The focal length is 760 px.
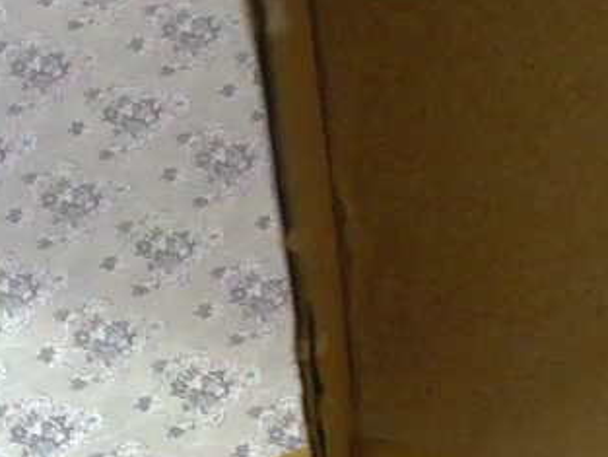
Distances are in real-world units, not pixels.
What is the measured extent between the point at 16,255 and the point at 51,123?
0.11 m

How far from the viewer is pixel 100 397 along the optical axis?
617 mm

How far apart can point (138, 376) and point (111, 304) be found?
0.203ft

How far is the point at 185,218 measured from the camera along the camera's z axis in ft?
2.08

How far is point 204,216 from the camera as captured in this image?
2.078ft

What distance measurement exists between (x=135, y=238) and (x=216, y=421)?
162 mm

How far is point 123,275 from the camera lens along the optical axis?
0.63 meters

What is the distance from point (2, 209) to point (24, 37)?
0.15 metres

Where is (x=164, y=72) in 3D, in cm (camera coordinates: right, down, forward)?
(-11.8, -13.2, 64.5)

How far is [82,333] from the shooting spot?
24.49 inches

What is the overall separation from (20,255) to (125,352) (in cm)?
11.7

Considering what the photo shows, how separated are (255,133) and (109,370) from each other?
0.23m

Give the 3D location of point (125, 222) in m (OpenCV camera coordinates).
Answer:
(-0.147, -0.005, 0.632)

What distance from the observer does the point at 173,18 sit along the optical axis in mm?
650

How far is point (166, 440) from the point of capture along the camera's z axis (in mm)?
614

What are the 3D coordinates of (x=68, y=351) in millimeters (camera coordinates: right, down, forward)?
(-188, 98, 620)

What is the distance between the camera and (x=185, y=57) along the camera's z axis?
2.123 ft

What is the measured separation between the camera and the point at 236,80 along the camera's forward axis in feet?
2.12
